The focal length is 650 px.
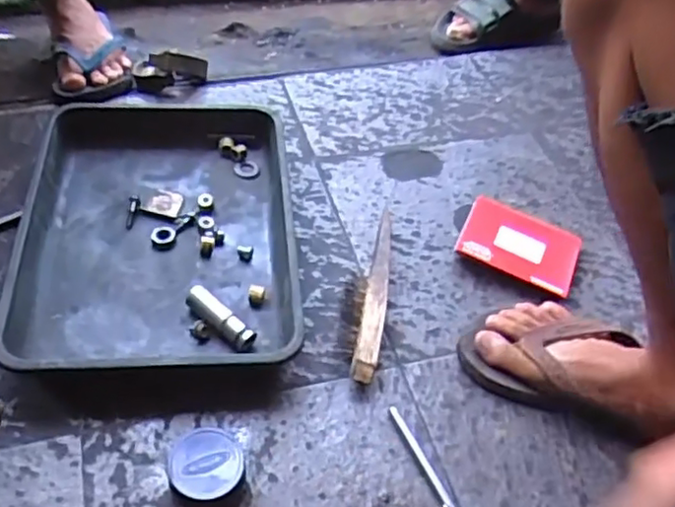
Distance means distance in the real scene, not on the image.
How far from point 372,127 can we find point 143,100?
1.006 feet

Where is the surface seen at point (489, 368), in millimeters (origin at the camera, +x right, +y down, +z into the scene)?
(138, 106, 610)

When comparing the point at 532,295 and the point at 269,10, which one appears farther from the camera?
the point at 269,10

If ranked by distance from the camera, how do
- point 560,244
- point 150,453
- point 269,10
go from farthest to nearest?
point 269,10 → point 560,244 → point 150,453

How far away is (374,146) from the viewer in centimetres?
82.5

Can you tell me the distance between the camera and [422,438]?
22.96 inches

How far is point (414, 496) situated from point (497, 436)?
98mm

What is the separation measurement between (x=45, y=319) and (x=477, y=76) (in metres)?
0.671

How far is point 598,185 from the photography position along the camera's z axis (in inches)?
31.80

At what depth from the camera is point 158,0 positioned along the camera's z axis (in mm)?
1088

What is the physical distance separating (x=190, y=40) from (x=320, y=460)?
76.7 cm

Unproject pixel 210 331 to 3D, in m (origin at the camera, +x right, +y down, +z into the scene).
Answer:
(-0.123, 0.075, 0.613)

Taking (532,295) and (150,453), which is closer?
(150,453)

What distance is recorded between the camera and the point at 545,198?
2.610 ft

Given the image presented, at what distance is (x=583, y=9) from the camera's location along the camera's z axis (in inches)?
15.42

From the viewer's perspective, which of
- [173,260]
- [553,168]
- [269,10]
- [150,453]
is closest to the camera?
[150,453]

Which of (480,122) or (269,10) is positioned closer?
(480,122)

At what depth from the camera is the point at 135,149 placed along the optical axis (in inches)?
29.93

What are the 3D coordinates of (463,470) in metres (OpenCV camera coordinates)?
(0.107, 0.185, 0.567)

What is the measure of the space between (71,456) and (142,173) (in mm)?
340

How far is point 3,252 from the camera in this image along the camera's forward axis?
25.71 inches

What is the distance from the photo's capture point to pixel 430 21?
44.91 inches

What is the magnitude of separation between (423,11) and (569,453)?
0.839 metres
